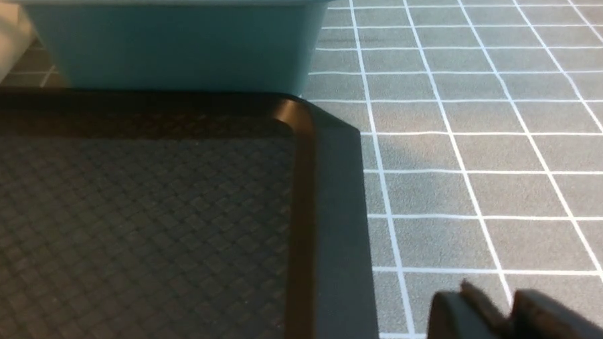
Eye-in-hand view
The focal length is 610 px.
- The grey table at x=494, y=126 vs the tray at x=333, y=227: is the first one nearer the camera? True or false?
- false
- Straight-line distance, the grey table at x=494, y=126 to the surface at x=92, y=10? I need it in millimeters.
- 266 mm
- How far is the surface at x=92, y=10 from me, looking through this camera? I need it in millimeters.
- I'd say 364 mm.
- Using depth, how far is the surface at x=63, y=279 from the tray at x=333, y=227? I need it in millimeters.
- roughly 136 mm
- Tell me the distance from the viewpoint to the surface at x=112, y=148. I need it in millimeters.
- Approximately 381 mm.
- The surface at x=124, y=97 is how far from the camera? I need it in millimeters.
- It's 412 mm away.
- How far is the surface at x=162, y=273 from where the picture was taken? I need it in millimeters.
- 298 mm, roughly.
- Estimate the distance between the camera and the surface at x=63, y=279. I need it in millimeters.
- 294 mm or so.
